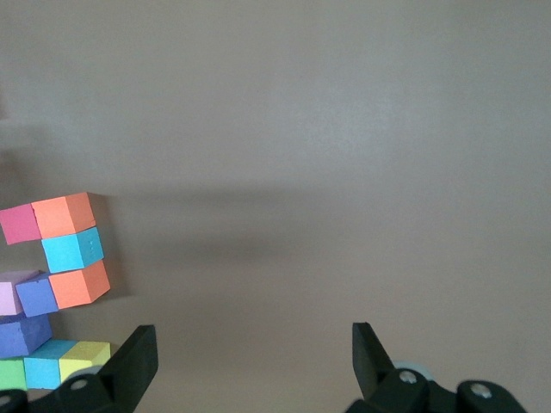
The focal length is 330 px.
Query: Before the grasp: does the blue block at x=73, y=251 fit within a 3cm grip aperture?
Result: No.
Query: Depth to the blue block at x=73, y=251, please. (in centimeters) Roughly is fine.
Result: 54
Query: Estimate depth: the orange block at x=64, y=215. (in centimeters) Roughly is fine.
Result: 53
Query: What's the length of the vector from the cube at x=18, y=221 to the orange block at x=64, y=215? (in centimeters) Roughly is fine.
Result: 8
